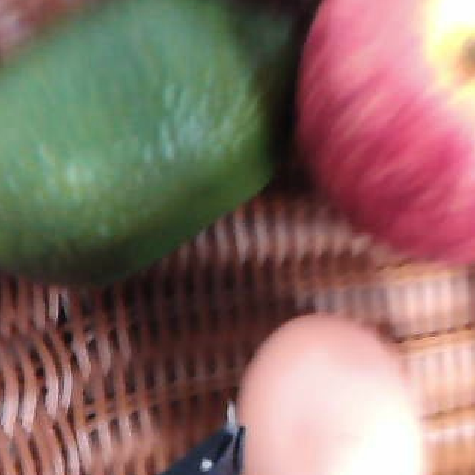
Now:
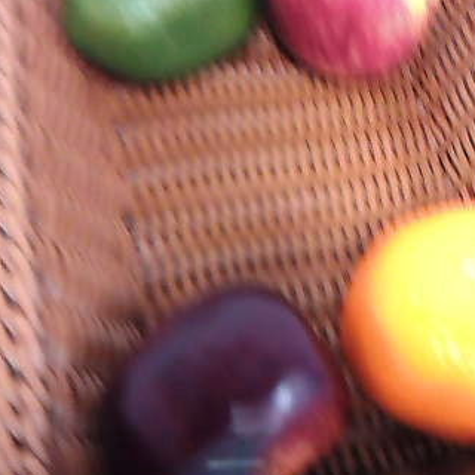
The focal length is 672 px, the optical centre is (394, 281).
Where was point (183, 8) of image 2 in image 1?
[148, 220]
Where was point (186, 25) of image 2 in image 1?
[156, 237]
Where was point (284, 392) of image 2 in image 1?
out of view
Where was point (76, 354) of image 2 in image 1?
out of view
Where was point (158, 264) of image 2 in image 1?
out of view
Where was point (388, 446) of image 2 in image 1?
out of view
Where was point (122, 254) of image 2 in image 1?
out of view
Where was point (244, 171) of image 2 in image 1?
hidden
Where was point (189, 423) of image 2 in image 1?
out of view
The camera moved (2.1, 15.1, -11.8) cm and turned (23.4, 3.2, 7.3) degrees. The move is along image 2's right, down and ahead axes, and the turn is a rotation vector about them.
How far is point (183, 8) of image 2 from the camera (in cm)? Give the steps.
Same point in image 1: (148, 220)
Lens distortion: small
Corrected for the turn = (148, 220) rotated by (-23.4, -3.2, -7.3) degrees = (100, 542)
Shift in y = 542 - 8 = 534 px
Pixels from centre = 542 - 281 = 261 px
Depth = (focal length * move down - pixels from centre * move ahead) / shift = (672 * 15.1 - 261 * (-11.8)) / 534 = (10147.2 - (-3079.8)) / 534 = 13227 / 534 = 24.8 cm
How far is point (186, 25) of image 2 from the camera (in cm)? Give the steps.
Same point in image 1: (156, 237)
Lens distortion: small
Corrected for the turn = (156, 237) rotated by (-23.4, -3.2, -7.3) degrees = (109, 560)
Shift in y = 560 - 25 = 535 px
Pixels from centre = 560 - 281 = 279 px
Depth = (focal length * move down - pixels from centre * move ahead) / shift = (672 * 15.1 - 279 * (-11.8)) / 535 = (10147.2 - (-3292.2)) / 535 = 13439.4 / 535 = 25.1 cm
